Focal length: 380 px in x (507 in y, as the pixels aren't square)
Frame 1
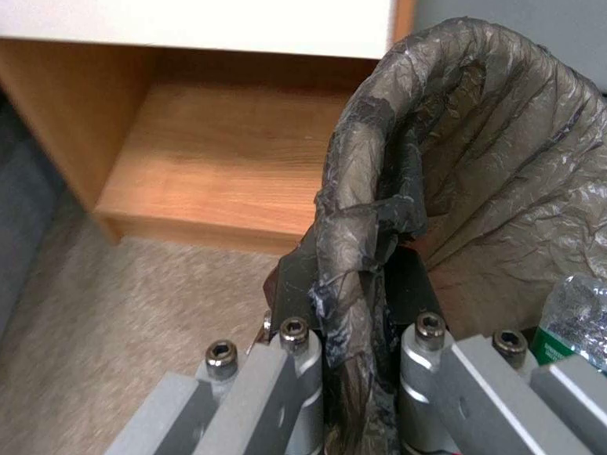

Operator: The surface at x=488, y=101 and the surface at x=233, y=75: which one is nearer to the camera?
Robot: surface at x=488, y=101
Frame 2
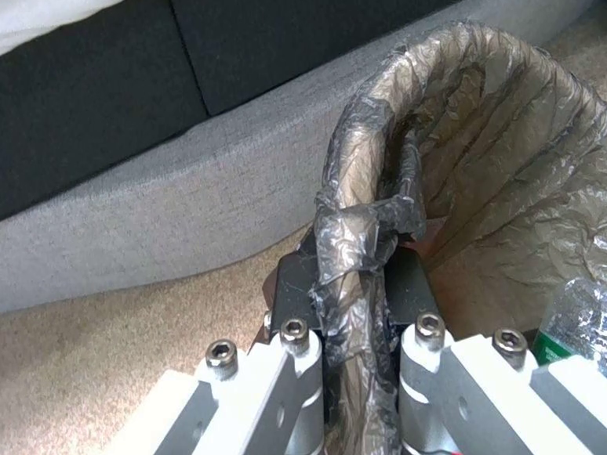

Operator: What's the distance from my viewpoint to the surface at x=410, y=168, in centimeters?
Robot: 13.3
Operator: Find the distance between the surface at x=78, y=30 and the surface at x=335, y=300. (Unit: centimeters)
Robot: 29.8
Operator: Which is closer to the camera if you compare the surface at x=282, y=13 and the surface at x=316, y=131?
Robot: surface at x=282, y=13
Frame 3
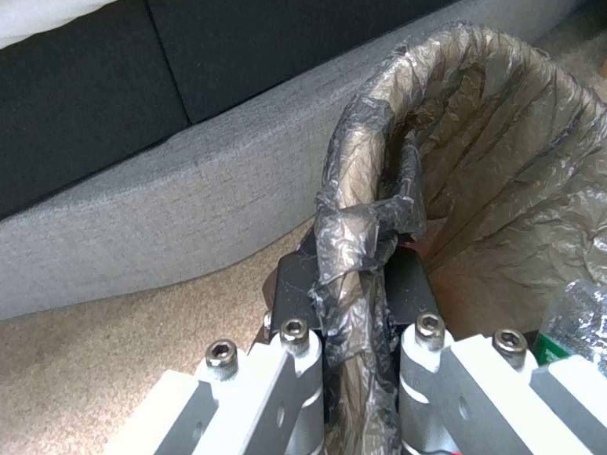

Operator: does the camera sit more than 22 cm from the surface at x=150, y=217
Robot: Yes.
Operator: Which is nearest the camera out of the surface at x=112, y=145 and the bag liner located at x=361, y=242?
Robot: bag liner located at x=361, y=242
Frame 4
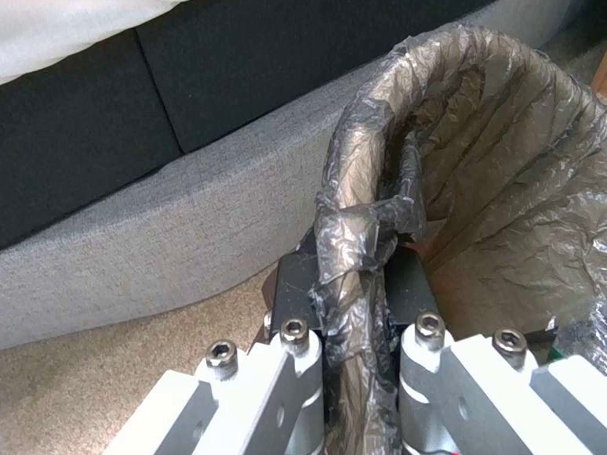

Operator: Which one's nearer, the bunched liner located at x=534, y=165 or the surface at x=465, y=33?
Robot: surface at x=465, y=33
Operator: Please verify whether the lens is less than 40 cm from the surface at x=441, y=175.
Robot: Yes.
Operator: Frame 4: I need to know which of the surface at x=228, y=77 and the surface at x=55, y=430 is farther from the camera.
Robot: surface at x=55, y=430
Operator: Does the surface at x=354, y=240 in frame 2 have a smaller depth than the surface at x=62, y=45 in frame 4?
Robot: Yes.
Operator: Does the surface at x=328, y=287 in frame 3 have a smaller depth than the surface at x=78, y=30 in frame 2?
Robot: Yes.
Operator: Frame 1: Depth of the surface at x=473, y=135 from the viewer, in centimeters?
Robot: 17.4
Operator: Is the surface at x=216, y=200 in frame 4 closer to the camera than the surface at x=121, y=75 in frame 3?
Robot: No.
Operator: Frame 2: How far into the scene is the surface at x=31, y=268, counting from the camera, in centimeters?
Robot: 43.2
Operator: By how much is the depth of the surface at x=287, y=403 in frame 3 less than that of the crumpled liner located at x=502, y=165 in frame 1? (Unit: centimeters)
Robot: 9.4
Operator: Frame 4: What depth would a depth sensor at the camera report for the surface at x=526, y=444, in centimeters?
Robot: 6.2
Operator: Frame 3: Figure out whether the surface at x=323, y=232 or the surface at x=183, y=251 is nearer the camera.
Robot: surface at x=323, y=232
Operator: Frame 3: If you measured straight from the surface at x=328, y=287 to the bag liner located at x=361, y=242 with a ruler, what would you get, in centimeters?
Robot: 1.3
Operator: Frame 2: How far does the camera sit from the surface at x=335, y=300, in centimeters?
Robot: 10.4
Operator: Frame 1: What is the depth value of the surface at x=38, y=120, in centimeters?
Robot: 39.0
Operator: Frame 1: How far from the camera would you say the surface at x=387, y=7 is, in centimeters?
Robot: 26.1
